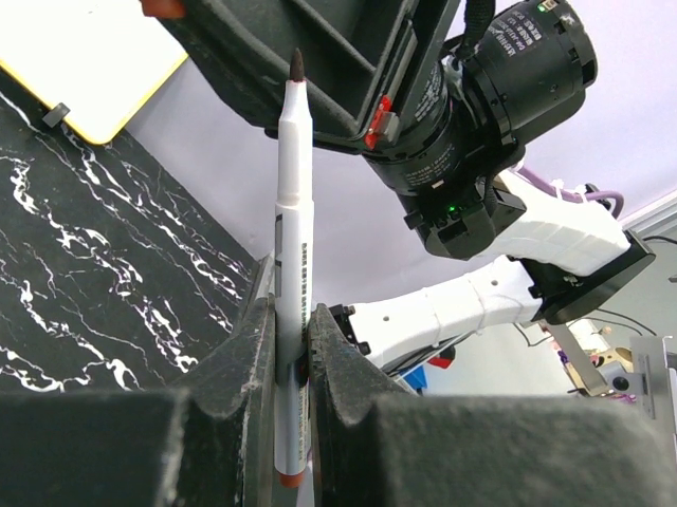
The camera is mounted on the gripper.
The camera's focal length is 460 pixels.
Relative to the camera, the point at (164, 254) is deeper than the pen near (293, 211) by forty-two centimetres.
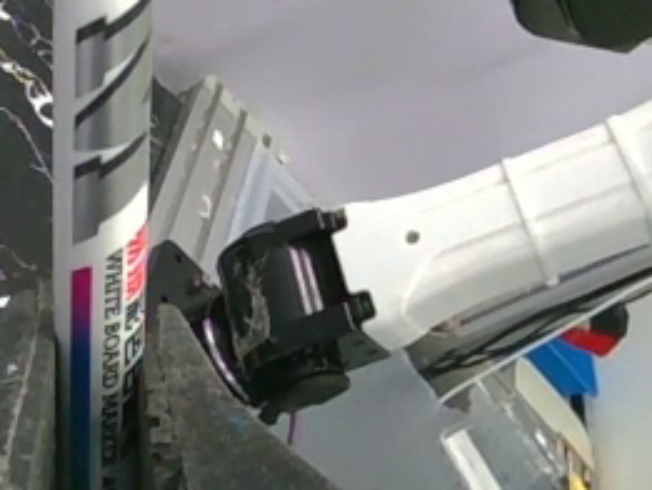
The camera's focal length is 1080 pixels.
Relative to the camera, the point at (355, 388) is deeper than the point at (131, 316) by sixty-nine centimetres.
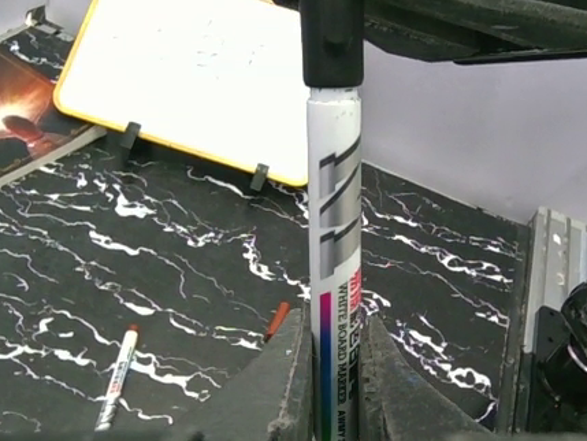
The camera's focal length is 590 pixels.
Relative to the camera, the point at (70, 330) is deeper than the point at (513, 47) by thirty-five centimetres.
